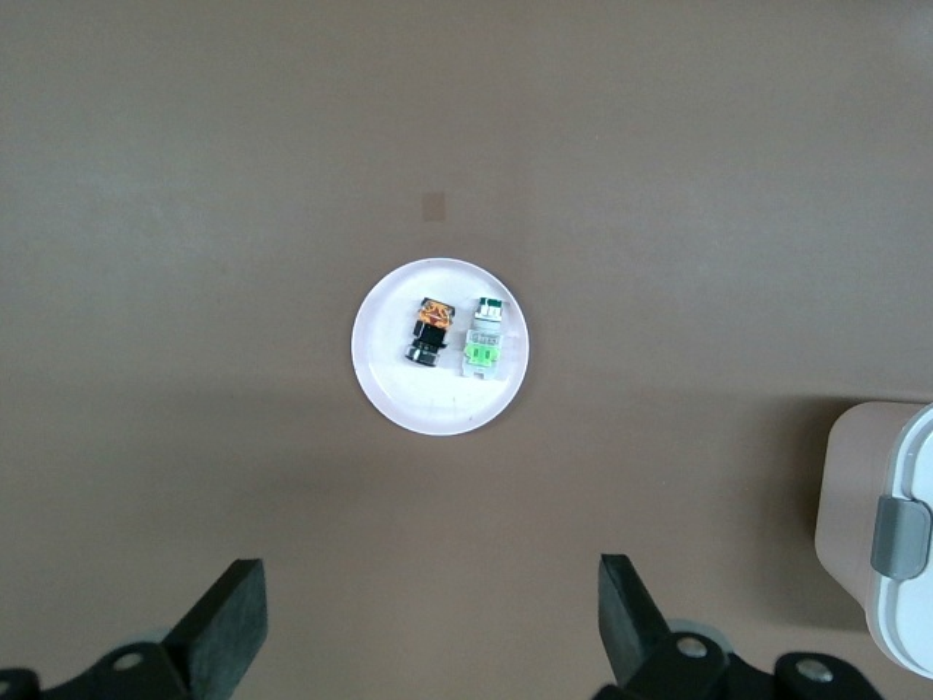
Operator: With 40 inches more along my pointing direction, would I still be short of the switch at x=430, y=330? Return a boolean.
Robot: false
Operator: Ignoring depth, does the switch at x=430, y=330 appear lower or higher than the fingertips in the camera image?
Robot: higher
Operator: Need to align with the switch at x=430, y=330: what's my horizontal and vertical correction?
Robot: 1.2 inches left / 2.1 inches up
